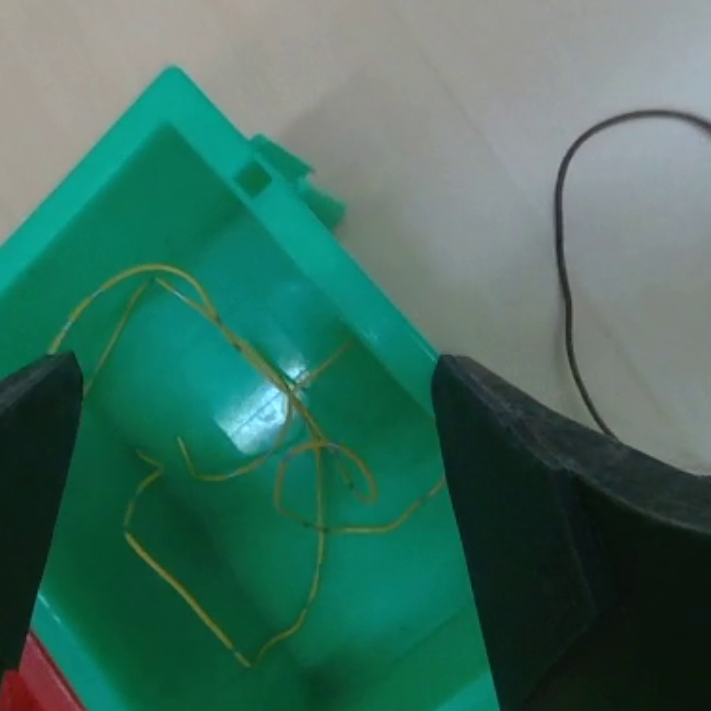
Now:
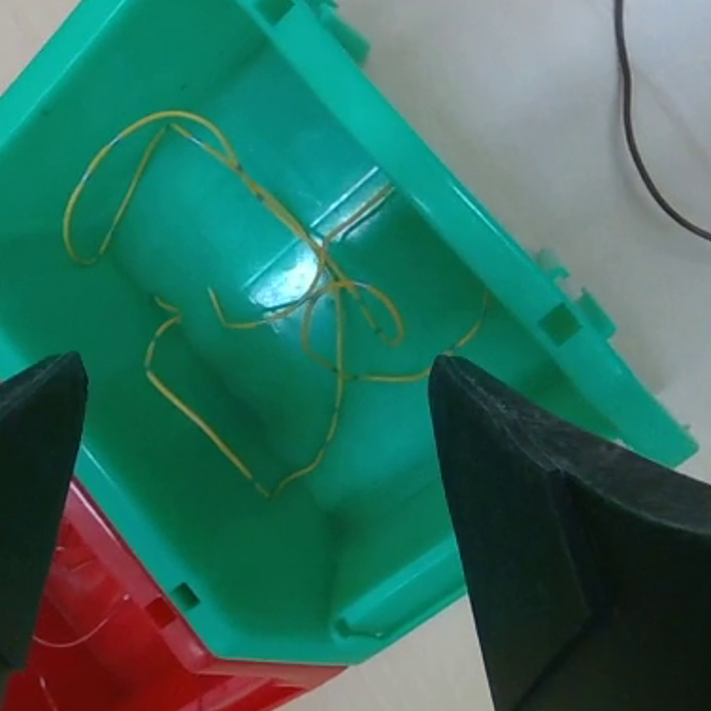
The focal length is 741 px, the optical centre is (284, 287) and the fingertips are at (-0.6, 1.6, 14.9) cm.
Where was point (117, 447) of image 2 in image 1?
[86, 610]
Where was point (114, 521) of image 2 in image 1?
[77, 689]
